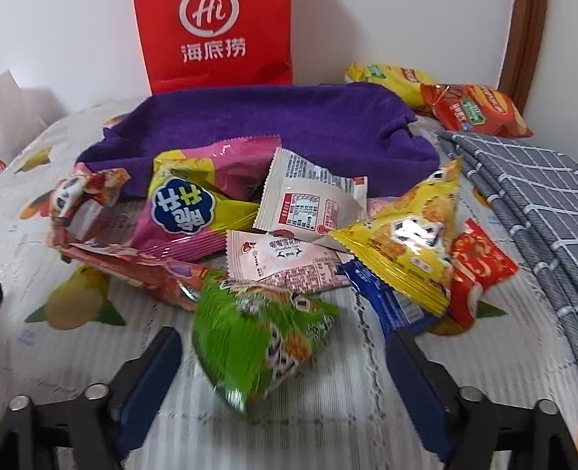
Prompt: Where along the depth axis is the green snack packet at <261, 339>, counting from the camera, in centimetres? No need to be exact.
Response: 8 centimeters.

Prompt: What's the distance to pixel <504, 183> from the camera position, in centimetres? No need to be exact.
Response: 22 centimeters.

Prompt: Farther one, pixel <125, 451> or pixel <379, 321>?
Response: Pixel <379, 321>.

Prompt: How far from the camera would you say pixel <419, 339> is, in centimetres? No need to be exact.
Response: 15 centimeters.

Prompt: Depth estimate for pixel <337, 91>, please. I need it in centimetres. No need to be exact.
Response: 37 centimeters.

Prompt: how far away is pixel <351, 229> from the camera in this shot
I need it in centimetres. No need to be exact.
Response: 16 centimeters.

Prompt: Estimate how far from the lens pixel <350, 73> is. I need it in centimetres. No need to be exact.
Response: 46 centimeters.

